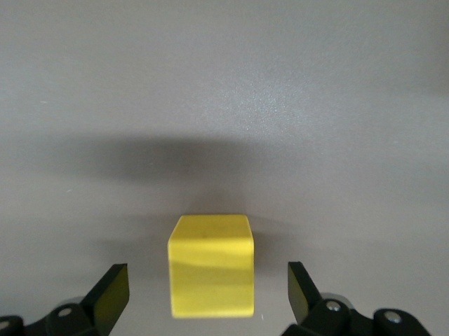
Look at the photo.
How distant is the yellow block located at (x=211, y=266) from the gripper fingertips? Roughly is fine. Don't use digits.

One centimetre.

